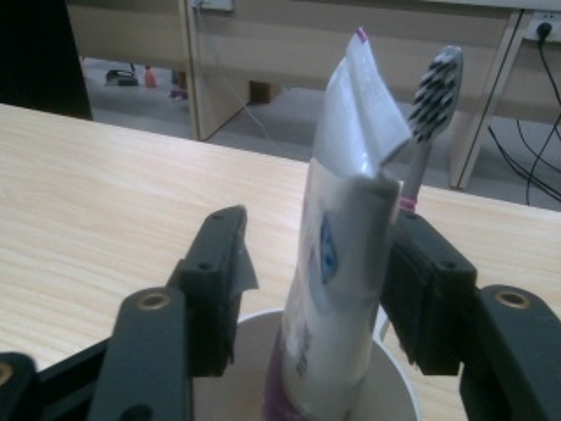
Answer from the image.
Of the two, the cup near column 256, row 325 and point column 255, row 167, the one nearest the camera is the cup near column 256, row 325.
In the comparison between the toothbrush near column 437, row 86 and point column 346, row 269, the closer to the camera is point column 346, row 269.
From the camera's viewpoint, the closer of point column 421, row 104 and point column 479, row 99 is point column 421, row 104.
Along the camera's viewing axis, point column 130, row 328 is 0.061 m out.
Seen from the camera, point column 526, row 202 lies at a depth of 1.517 m.
